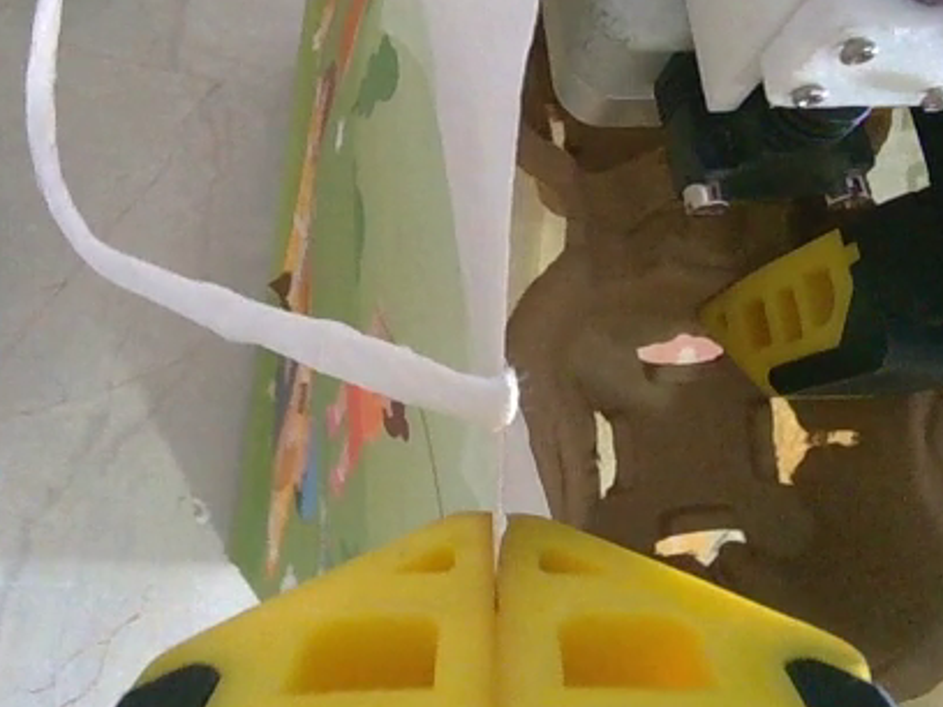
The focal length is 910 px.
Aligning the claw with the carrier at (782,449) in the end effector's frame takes 0.070 m to the right and 0.071 m down.
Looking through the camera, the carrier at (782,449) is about 0.216 m away.
